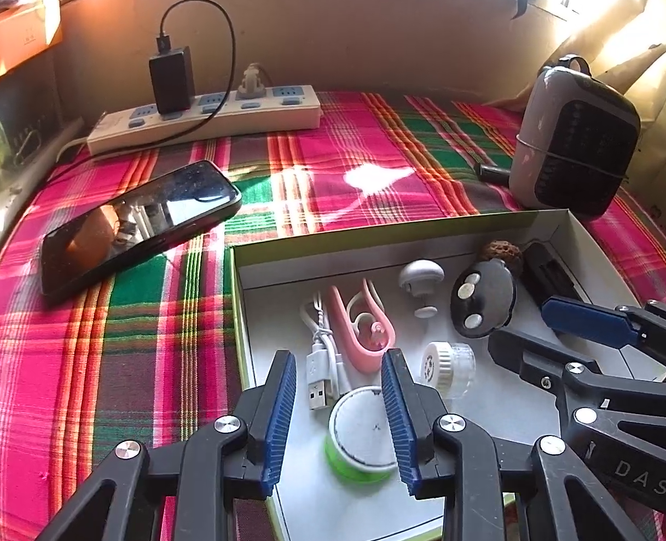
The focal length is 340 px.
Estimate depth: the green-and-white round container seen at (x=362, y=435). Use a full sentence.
The green-and-white round container seen at (x=362, y=435) sits 10.9 cm from the camera.

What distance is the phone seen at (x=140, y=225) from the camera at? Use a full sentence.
The phone seen at (x=140, y=225) lies at roughly 20.5 cm from the camera.

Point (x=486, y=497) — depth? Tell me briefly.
The z-distance from the camera to point (x=486, y=497) is 5.1 cm.

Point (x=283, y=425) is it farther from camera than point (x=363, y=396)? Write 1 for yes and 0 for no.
0

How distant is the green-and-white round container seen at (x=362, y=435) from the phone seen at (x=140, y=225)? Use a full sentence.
Measured in 3D, the distance from the phone seen at (x=140, y=225) to the green-and-white round container seen at (x=362, y=435) is 19.4 cm.

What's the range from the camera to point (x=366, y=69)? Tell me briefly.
Point (x=366, y=69) lies at roughly 42.1 cm from the camera.

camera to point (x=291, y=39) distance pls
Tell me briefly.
The camera is separated from point (x=291, y=39) by 37.7 cm.

